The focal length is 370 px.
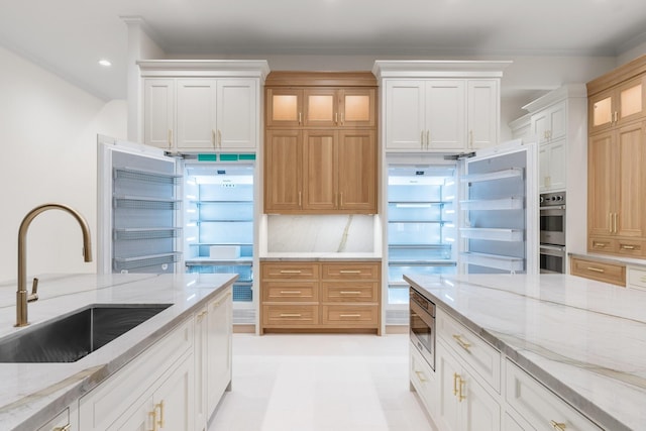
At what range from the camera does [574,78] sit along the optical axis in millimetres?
4430

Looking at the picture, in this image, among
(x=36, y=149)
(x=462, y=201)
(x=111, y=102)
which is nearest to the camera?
(x=462, y=201)

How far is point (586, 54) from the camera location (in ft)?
14.4

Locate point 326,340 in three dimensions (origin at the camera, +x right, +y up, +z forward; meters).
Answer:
(0.04, -1.29, 3.78)

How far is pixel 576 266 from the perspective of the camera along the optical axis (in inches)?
156

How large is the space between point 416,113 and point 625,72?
2.02 m

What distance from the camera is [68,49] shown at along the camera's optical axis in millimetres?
4531

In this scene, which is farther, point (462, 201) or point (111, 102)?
point (111, 102)

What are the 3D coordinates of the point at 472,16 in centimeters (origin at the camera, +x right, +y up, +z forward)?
(150, 199, 367)

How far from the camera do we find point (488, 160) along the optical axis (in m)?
3.66

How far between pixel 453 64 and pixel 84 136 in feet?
18.5

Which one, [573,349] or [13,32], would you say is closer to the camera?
[573,349]

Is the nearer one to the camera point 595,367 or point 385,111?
point 595,367

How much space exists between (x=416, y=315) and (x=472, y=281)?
0.44 m

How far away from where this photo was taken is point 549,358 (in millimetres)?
1031

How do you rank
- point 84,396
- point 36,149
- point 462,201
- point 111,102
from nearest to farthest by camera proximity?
point 84,396 < point 462,201 < point 36,149 < point 111,102

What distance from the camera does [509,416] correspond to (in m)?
1.23

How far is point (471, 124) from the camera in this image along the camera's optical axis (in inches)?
154

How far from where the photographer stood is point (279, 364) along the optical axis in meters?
3.17

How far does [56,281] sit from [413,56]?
13.6 feet

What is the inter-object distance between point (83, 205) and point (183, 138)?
10.6 ft

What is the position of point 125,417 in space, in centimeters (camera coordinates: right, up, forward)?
(-63, -64, 116)

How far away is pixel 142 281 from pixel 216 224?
2.19m
